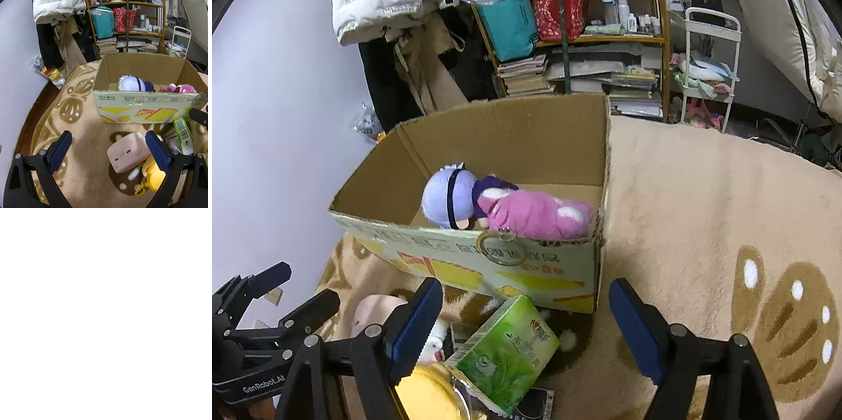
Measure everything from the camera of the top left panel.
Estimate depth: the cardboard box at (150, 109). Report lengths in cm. ~16.6 centimetres.
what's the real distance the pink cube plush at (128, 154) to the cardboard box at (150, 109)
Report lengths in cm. ~8.9 centimetres.
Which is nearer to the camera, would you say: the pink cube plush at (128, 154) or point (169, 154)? Point (169, 154).
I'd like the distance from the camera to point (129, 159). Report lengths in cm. ~13.2 centimetres.
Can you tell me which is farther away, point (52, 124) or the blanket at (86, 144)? Point (52, 124).
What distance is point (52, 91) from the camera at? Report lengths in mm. ~1089 millimetres.
